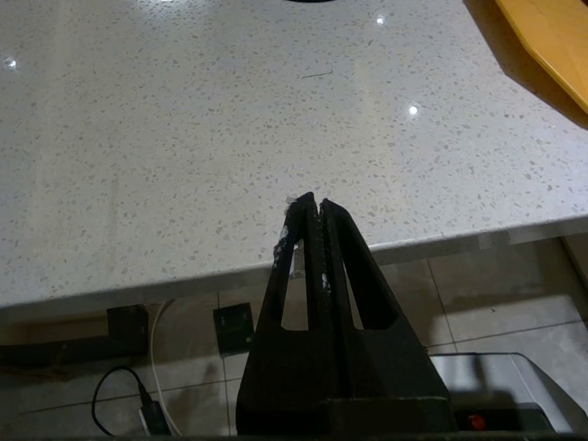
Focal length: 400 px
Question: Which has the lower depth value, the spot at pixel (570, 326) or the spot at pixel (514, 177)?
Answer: spot at pixel (514, 177)

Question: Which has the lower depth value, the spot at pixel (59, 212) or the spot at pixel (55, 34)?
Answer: spot at pixel (59, 212)

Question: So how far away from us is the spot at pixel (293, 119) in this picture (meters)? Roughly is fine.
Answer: 0.30

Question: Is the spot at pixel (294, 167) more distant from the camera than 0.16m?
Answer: Yep

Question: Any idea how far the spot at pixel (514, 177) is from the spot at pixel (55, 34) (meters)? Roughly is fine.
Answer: 0.38

